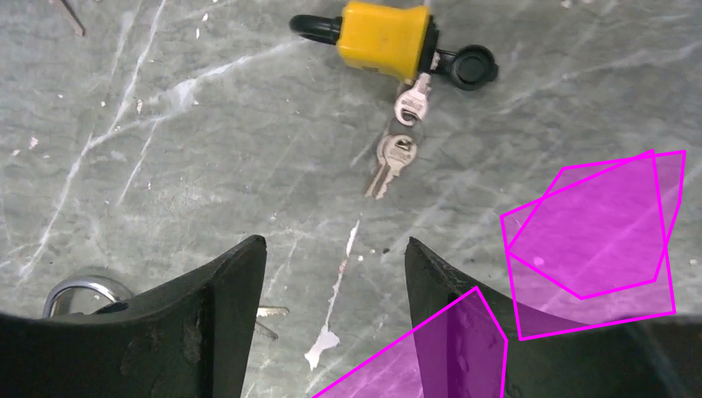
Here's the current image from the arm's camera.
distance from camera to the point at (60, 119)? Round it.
The camera is 0.20m from the point at (60, 119).

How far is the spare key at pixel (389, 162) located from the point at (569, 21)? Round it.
Somewhere around 0.12m.

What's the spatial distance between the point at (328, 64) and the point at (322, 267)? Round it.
My estimate is 0.12m.

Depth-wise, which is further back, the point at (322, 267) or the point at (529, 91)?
The point at (322, 267) is the farther one.

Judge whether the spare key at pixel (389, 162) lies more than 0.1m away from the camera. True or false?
True.

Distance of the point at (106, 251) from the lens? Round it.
The depth is 0.22m.

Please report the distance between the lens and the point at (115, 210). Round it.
The depth is 0.22m.

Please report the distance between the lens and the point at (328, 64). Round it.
The camera is 0.19m from the point at (328, 64).

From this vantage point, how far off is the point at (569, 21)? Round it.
0.18m.

